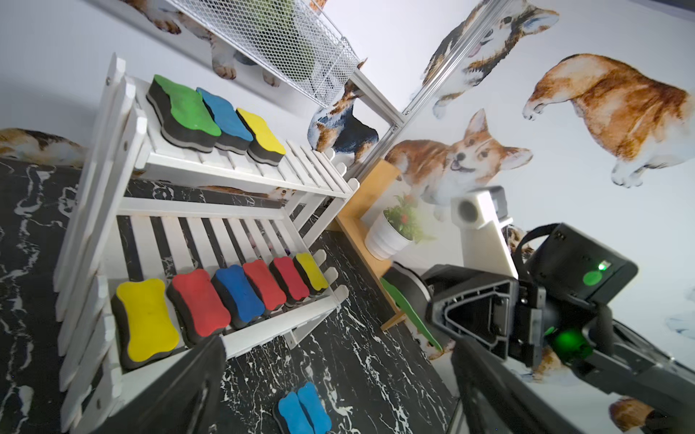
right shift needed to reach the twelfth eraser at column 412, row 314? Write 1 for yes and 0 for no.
1
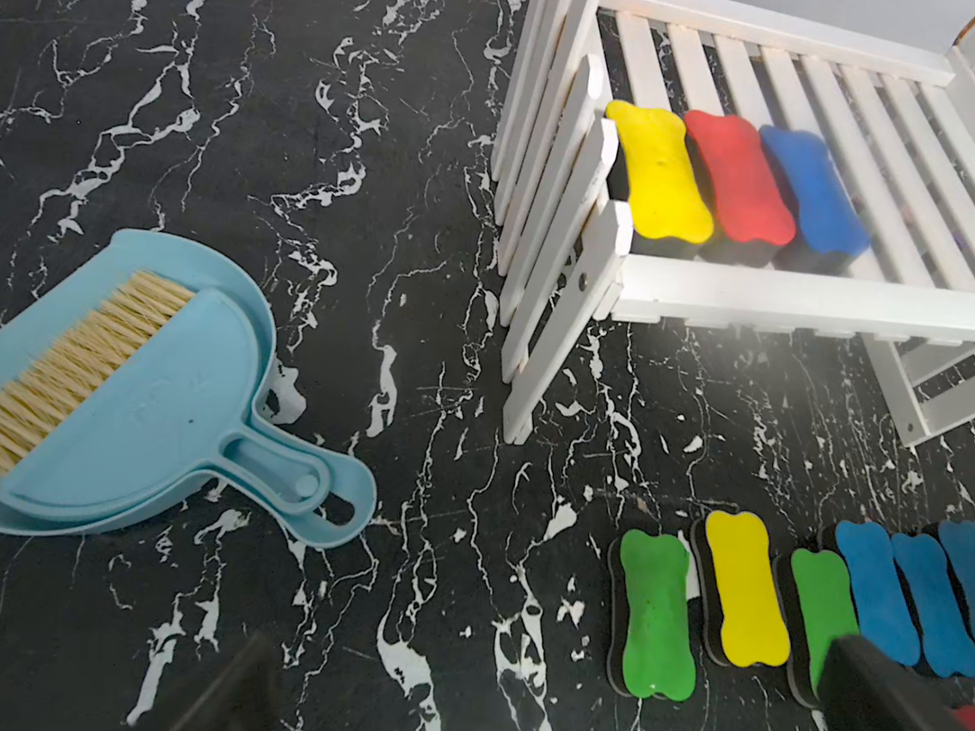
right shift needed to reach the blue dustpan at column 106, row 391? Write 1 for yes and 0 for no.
0
